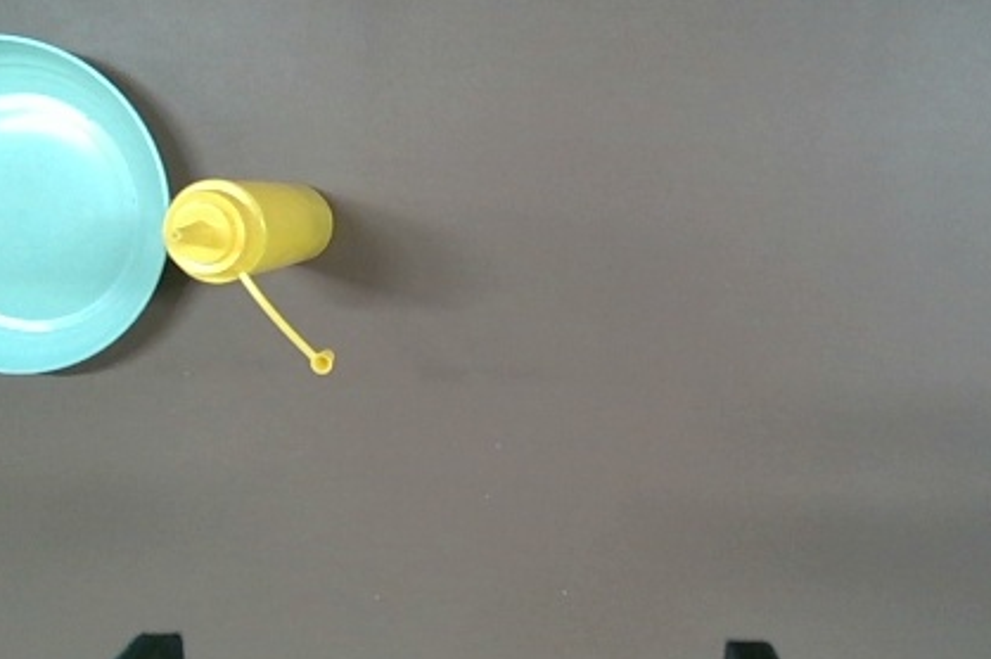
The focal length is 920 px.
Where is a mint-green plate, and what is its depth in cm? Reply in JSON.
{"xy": [3, 190], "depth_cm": 55.5}
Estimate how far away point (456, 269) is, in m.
0.557
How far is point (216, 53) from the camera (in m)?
0.543
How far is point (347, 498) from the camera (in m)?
0.584
